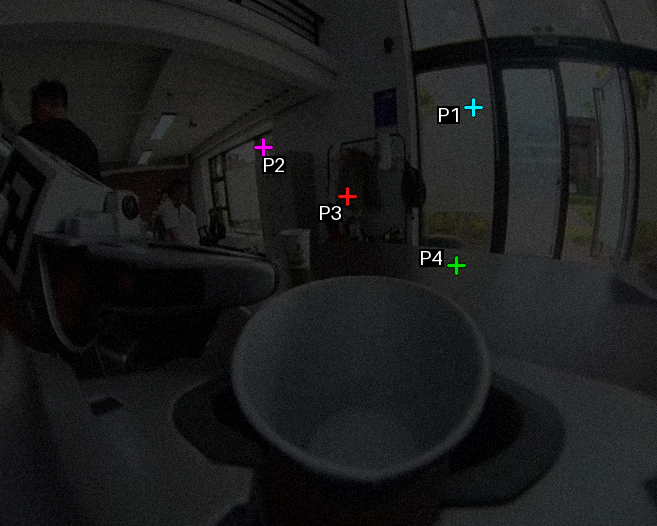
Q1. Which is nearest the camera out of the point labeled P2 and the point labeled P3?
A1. the point labeled P3

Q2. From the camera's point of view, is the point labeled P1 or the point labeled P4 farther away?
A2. the point labeled P1

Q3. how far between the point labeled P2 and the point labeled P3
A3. about 2.83 m

